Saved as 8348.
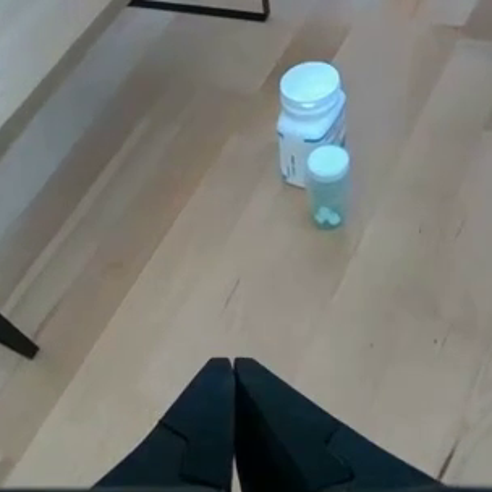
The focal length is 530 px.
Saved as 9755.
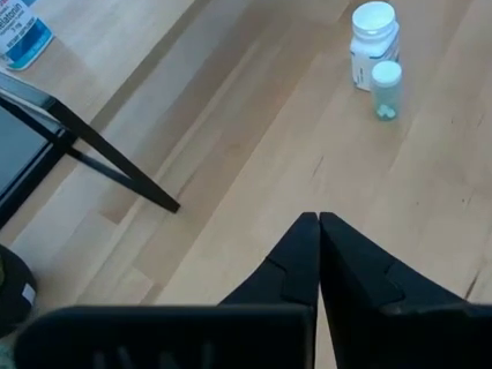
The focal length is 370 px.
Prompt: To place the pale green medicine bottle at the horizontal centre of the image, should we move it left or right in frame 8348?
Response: left

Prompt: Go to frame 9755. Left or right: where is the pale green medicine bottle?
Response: right

